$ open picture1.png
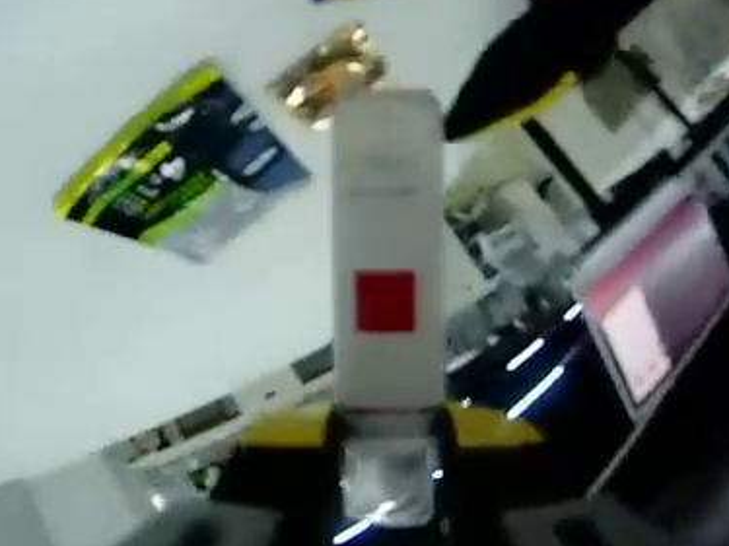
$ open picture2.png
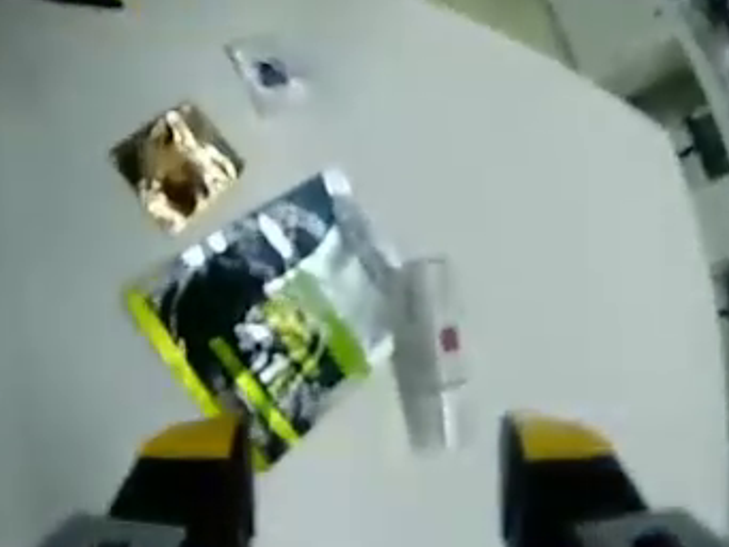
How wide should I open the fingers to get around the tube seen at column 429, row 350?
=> 0.042 metres.
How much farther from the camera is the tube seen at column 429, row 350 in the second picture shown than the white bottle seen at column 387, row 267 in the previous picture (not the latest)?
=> 0.161 metres.
